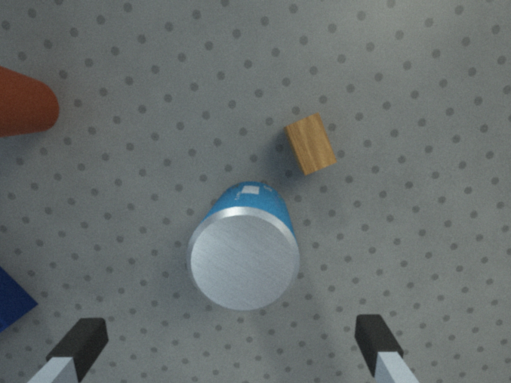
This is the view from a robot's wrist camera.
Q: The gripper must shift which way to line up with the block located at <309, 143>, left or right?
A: Right
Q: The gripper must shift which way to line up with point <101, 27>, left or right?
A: Left
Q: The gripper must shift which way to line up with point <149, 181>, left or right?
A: Left
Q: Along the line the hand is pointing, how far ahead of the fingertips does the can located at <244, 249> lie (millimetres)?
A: Around 72 millimetres
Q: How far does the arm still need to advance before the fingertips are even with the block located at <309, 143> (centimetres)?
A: Around 14.1 centimetres
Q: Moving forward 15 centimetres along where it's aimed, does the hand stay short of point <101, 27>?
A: Yes
